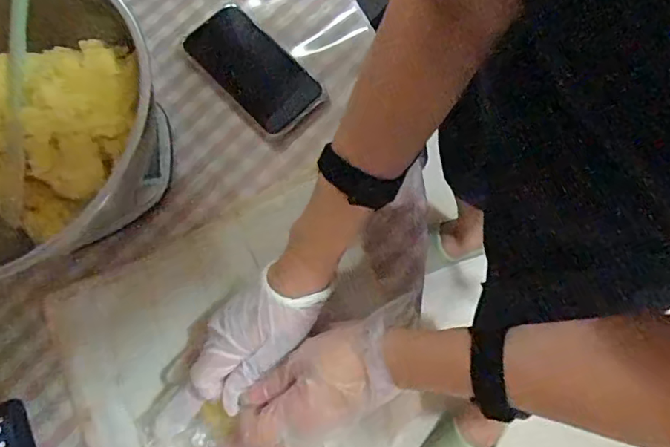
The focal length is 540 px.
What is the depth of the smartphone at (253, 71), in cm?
55.4
